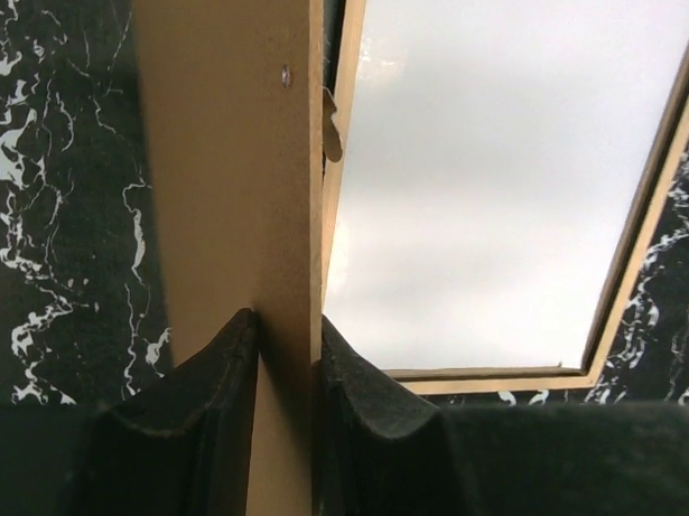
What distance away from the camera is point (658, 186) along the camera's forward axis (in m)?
0.485

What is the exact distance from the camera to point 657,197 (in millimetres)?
489

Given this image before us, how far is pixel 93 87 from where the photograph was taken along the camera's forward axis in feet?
1.066

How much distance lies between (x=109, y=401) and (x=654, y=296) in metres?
0.572

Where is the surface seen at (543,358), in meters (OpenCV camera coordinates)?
(0.209, 0.107, 0.535)

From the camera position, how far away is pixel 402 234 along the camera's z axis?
433 mm

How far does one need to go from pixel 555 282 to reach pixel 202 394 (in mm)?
483

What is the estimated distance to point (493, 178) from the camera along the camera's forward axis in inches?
17.42

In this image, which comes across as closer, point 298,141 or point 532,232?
point 298,141

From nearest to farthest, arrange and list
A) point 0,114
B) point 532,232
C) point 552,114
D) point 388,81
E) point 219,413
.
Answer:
point 219,413 → point 0,114 → point 388,81 → point 552,114 → point 532,232

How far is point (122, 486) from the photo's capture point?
44 mm

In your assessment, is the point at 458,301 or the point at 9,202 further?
the point at 458,301

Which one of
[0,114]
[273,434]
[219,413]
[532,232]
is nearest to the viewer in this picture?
[219,413]

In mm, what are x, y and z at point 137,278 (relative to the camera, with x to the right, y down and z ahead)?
(-170, 17, 380)

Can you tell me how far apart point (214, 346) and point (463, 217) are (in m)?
0.369

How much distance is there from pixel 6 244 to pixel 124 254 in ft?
0.287

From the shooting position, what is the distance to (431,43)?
38.3cm

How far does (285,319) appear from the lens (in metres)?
0.120

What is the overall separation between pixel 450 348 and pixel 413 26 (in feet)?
0.971

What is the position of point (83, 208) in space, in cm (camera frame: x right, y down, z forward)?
(-19.9, -3.8, 35.0)

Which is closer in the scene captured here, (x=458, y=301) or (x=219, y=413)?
(x=219, y=413)

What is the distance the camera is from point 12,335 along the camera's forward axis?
0.365m

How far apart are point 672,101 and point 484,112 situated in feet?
0.613
